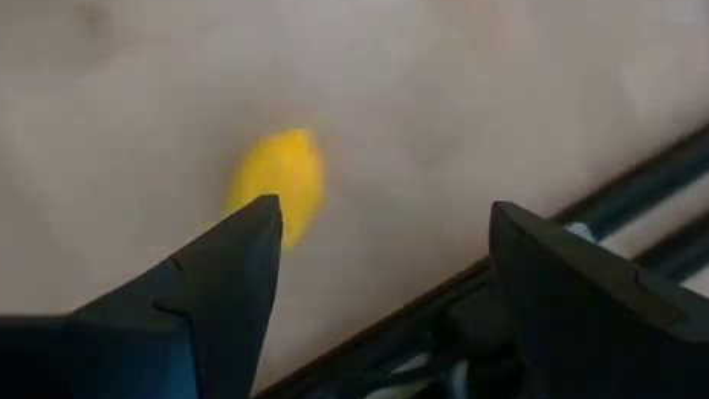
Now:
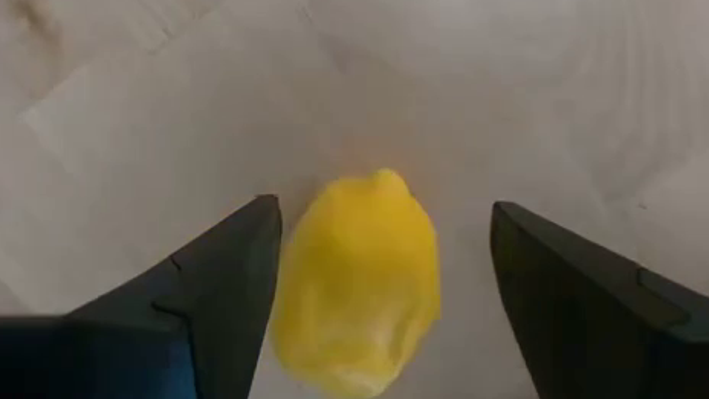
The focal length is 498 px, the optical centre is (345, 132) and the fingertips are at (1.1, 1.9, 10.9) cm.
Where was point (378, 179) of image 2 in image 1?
[292, 136]
